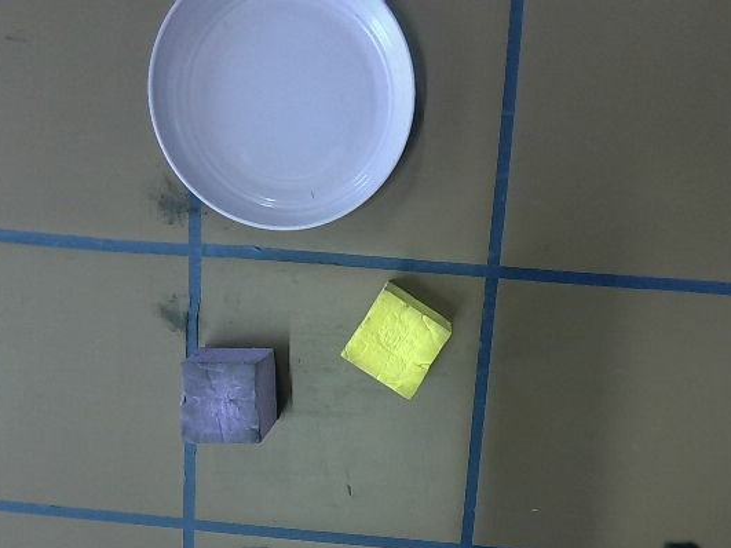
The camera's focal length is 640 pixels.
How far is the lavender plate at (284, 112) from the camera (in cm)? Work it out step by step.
Actual size ≈ 19.8 cm
Edge pixels: (150, 115), (413, 115)
Size in the image = 413 - 150 = 263 px
Depth = focal length * actual size / size in the image = 640 * 19.8 / 263 = 48.2 cm
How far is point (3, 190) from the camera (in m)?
0.518
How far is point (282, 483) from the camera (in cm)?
54.7
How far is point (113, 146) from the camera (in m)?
0.509
